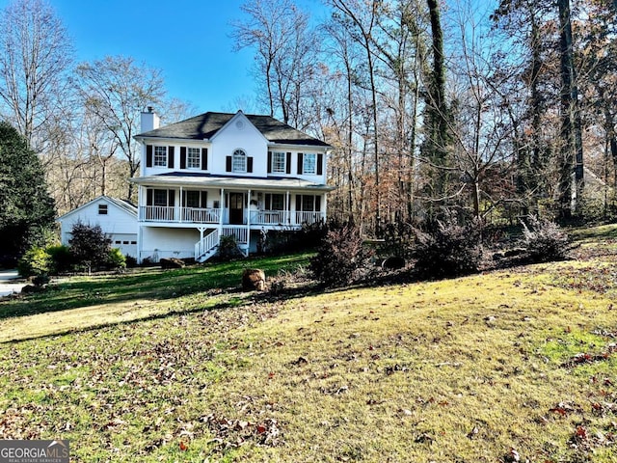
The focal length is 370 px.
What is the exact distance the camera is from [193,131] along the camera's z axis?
22922 mm

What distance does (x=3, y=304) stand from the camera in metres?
11.5

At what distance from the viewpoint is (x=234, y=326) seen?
7.35m

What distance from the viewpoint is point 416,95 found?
19266 millimetres

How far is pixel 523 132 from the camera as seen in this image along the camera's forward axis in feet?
45.8

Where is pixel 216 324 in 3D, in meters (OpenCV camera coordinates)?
(-1.90, 1.92, 7.64)

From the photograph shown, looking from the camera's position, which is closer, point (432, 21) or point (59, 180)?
point (432, 21)

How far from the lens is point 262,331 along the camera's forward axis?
6762 mm

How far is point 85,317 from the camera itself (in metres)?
9.16

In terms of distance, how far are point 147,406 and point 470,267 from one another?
7870 mm

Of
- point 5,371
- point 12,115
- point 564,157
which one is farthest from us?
point 12,115

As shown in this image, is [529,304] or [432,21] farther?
[432,21]

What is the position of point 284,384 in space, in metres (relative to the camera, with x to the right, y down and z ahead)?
(-0.29, 1.90, 4.62)

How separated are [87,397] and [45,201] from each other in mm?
23811

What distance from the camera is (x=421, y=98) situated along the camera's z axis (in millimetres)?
19859

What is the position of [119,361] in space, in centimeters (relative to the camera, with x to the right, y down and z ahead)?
(-306, 210, 600)

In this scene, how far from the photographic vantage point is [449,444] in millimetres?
3225

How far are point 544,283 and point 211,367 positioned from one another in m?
6.38

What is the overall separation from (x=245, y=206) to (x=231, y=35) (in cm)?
1550

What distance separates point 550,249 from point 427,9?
46.9 ft

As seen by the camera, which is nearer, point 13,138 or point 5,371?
point 5,371

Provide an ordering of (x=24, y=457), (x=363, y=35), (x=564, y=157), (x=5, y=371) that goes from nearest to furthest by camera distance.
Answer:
(x=24, y=457)
(x=5, y=371)
(x=564, y=157)
(x=363, y=35)

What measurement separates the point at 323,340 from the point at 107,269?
17.3m
